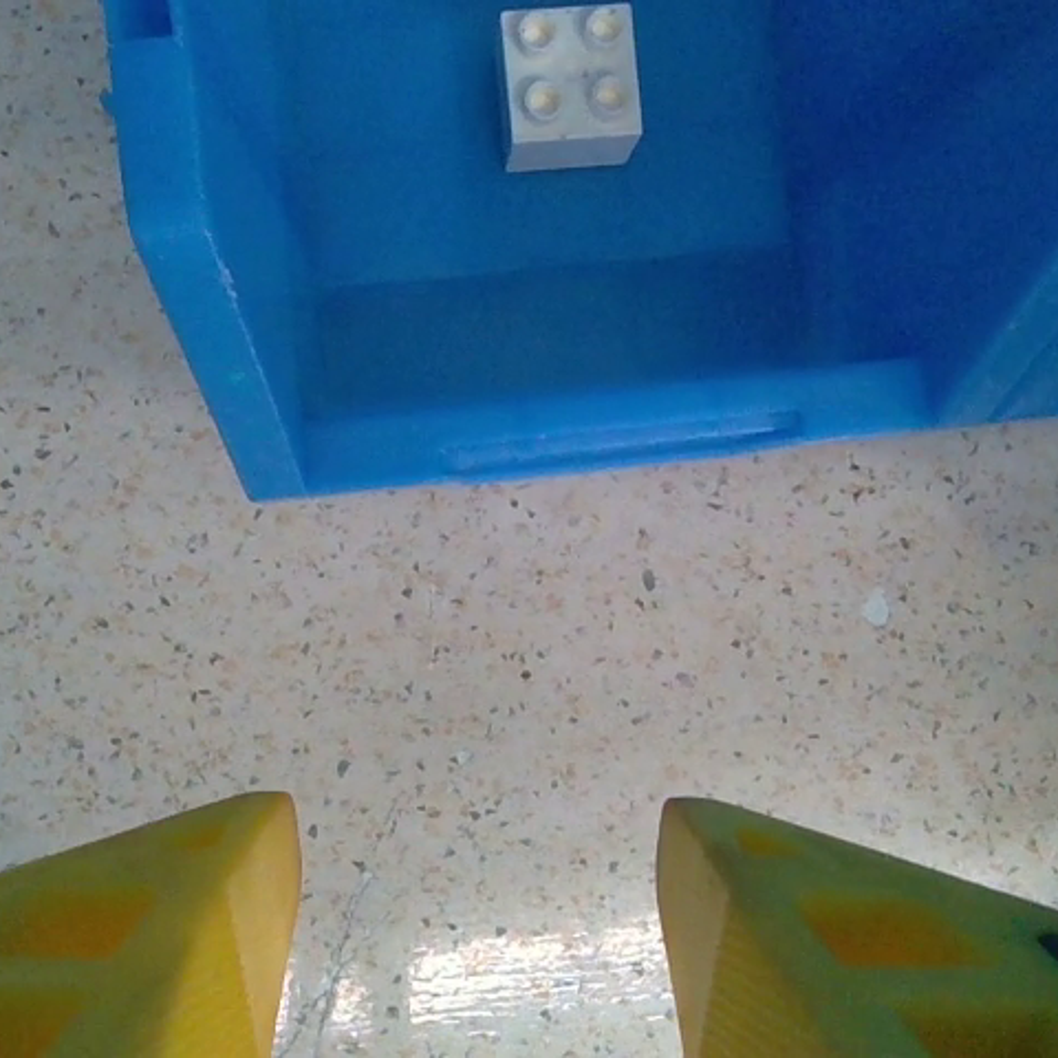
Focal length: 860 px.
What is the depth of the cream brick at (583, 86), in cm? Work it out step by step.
Real span ≈ 3.2 cm
Edge pixels: (506, 91), (638, 84)
Span in the image = √((638 − 506)² + (91 − 84)²) = 132 px
Depth = focal length × real span / span in the image = 860 × 3.2 / 132 = 20.8 cm
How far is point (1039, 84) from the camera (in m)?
0.143
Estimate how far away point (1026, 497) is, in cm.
23.4
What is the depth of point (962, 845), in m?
0.234
